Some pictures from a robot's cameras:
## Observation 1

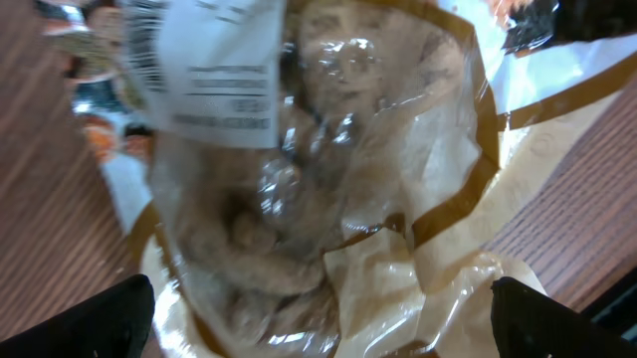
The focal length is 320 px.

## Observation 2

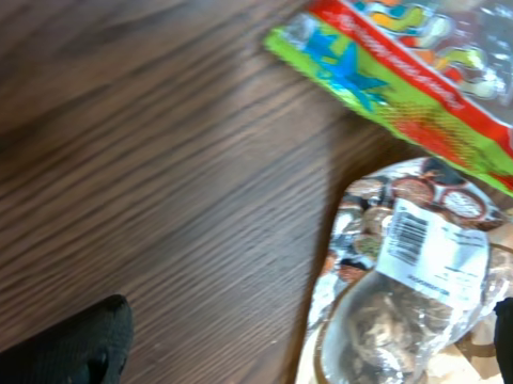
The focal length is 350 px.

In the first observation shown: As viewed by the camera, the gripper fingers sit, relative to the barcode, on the right.
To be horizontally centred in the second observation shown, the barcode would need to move left.
